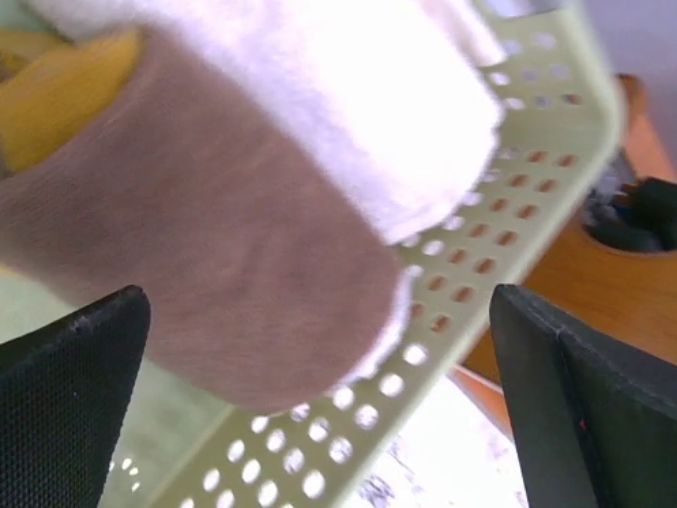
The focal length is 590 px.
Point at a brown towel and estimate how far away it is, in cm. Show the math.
Location: (183, 206)
Endpoints: (68, 141), (362, 356)
Apparent size = √((362 - 68)² + (356 - 141)²) = 364 px
Physical size ≈ 12.2 cm
Distance from the camera = focal length × physical size / apparent size = 590 × 12.2 / 364 = 19.8 cm
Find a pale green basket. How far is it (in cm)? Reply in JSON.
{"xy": [228, 474], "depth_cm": 23.6}
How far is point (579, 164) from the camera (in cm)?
24.4
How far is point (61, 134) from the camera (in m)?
0.17
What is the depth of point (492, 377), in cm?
25.6
